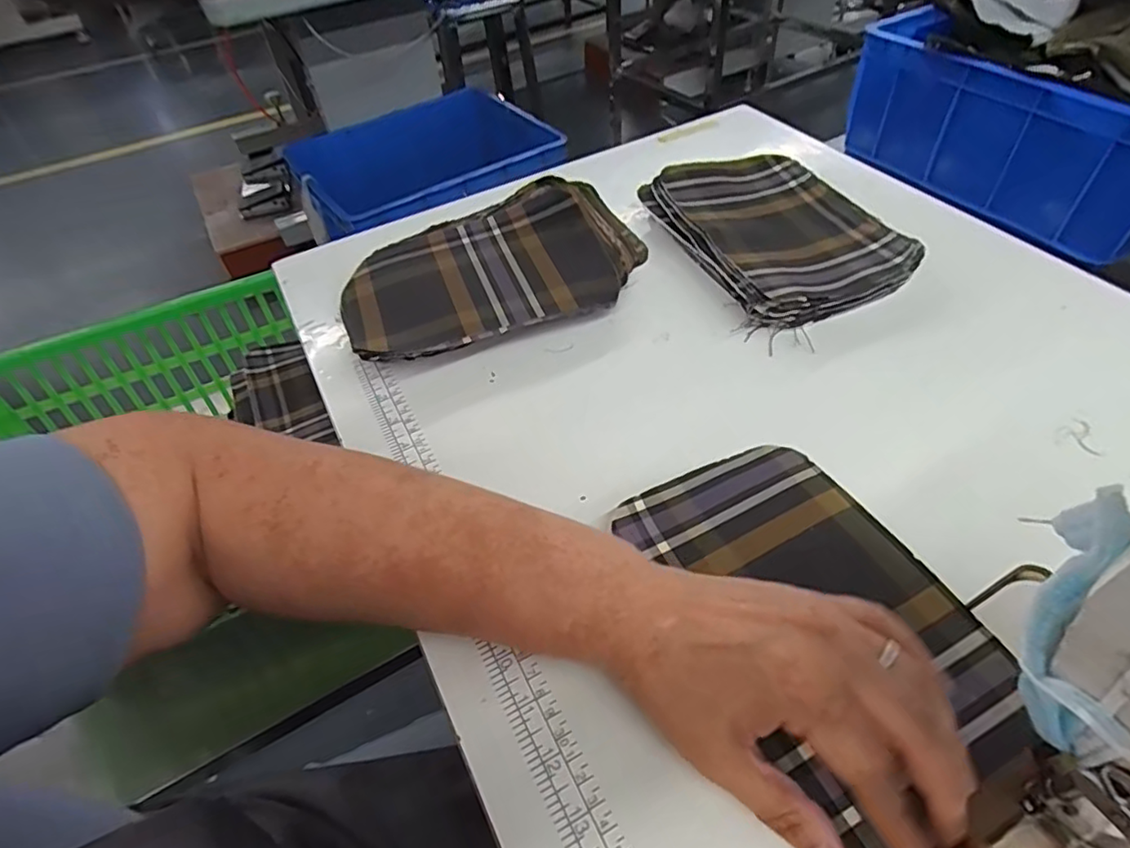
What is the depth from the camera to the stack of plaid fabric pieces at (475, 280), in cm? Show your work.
Opposite edges: (343, 326), (630, 230)
Physical size across the line of sight ~ 23.8 cm
Size in the image = sqrt((630 - 343)**2 + (326 - 230)**2) = 303 px
Focal length ~ 600 px
Distance = focal length * physical size / size in the image = 600 * 23.8 / 303 = 47.1 cm
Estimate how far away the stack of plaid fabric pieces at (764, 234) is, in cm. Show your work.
Opposite edges: (639, 189), (924, 253)
Physical size across the line of sight ~ 23.6 cm
Size in the image = sqrt((924 - 639)**2 + (253 - 189)**2) = 292 px
Distance = focal length * physical size / size in the image = 600 * 23.6 / 292 = 48.5 cm
